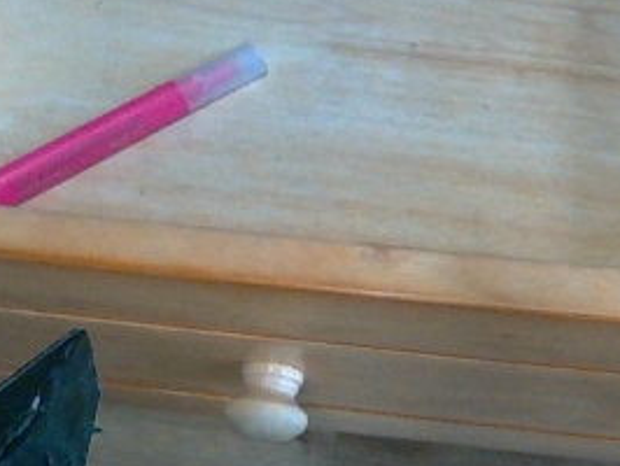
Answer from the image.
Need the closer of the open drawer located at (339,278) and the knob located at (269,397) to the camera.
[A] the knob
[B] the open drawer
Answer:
B
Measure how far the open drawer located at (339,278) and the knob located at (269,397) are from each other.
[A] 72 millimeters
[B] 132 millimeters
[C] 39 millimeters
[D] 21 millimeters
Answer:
A
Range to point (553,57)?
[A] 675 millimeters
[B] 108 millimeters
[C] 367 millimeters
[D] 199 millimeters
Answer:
C
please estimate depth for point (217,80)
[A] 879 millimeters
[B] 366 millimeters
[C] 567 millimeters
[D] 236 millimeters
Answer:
B
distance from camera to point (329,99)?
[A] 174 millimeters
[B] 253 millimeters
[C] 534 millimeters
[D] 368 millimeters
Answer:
D
